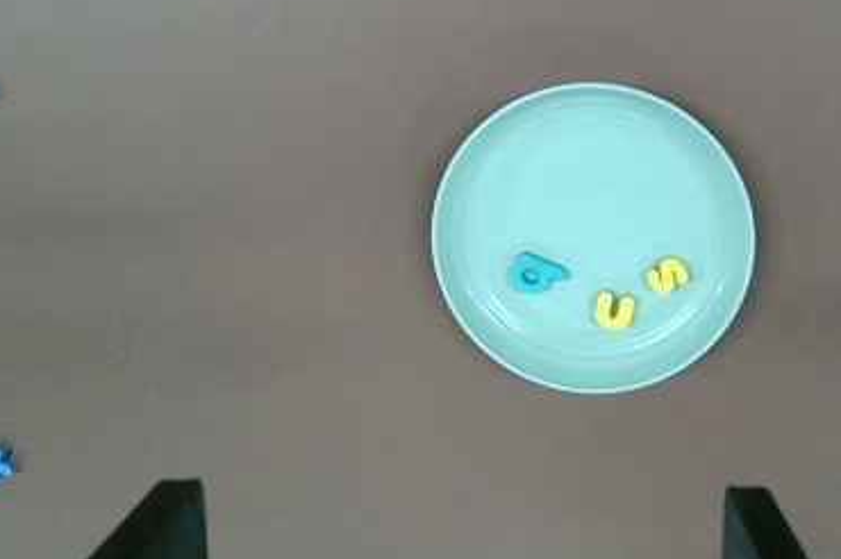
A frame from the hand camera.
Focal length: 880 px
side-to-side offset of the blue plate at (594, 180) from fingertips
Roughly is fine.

From here, 0.05 m to the right.

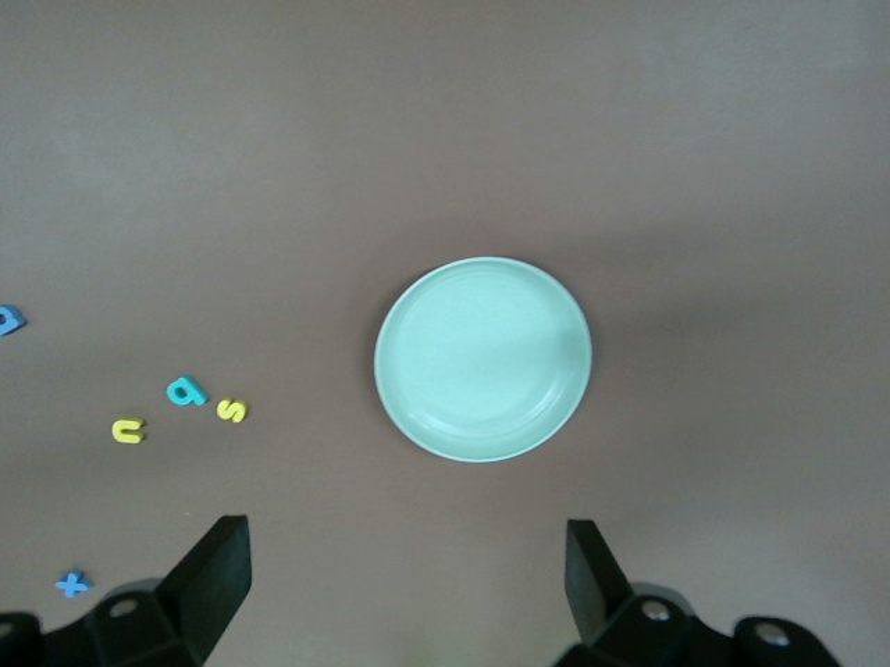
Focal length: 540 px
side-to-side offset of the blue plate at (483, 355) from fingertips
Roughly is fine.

From here, 0.05 m to the right.

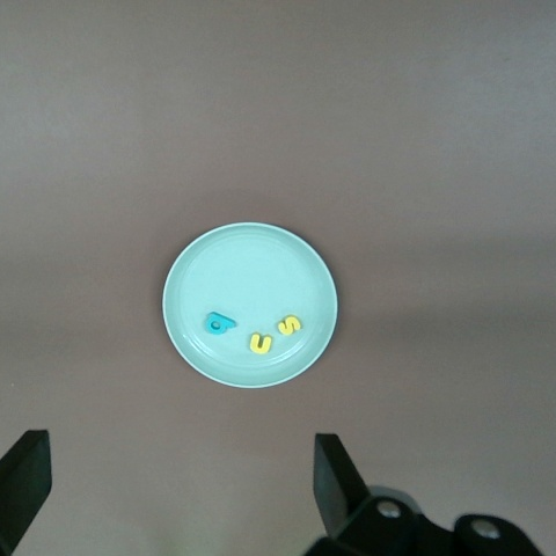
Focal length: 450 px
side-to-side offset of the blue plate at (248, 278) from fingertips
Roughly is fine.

From here, 0.05 m to the right.

